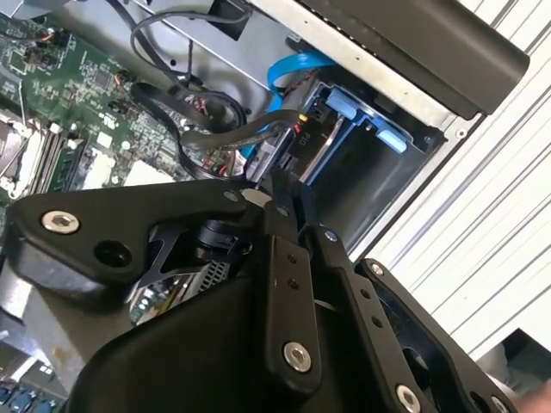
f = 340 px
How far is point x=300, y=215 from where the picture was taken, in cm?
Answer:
Looks like 13.8 centimeters.
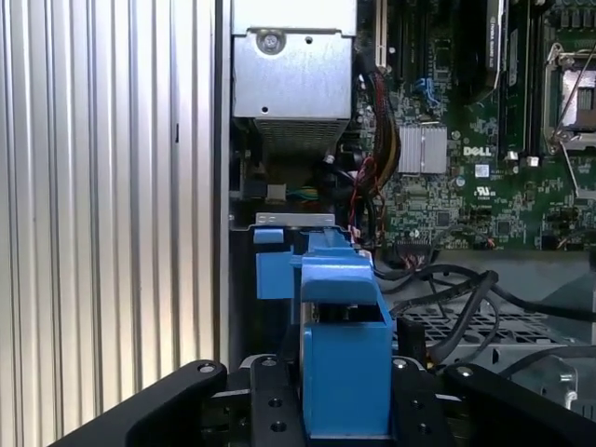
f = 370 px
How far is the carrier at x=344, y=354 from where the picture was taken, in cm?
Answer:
Looks like 9.5 centimeters.
